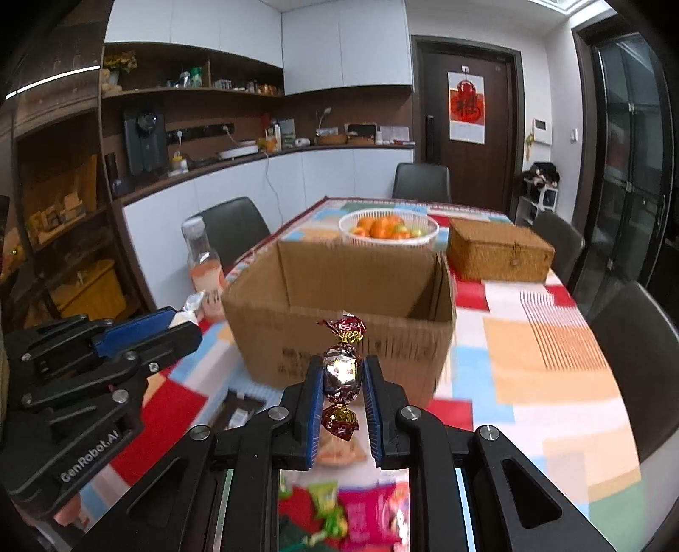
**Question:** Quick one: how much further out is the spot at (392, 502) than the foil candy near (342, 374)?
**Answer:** 8.8 centimeters

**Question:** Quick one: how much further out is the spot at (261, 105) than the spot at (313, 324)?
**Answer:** 161.4 centimeters

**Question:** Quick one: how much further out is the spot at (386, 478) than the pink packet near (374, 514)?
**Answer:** 5.4 centimeters

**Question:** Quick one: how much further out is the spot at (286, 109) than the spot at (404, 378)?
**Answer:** 172.3 centimeters

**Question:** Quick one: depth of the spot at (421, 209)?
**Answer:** 102.7 centimeters

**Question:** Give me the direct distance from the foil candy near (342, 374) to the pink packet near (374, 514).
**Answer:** 18.0 centimeters

